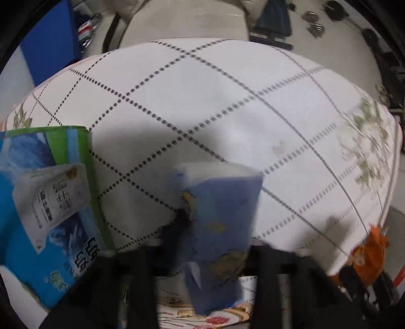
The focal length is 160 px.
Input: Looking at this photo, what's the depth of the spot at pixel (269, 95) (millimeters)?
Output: 103 mm
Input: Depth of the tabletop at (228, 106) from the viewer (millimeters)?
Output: 106 mm
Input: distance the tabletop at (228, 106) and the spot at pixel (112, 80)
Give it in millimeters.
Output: 102 mm
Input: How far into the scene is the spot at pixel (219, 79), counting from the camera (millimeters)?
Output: 101 mm
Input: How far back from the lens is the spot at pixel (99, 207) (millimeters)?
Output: 125 mm
